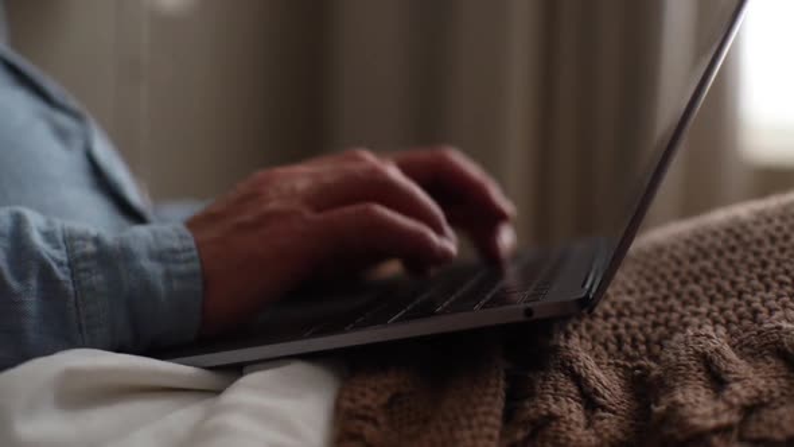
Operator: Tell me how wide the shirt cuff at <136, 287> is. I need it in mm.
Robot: 57 mm.
